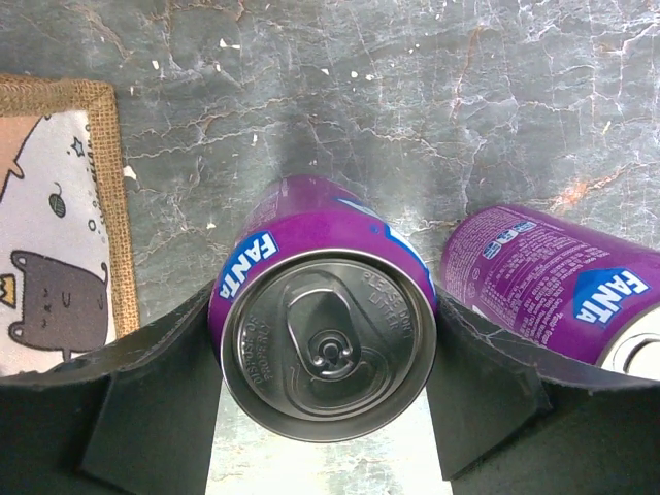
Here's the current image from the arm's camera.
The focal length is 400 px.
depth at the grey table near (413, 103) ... 19.3 cm
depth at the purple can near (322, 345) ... 9.9 cm
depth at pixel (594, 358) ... 11.2 cm
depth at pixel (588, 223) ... 22.2 cm
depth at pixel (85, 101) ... 17.1 cm
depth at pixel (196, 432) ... 10.2 cm
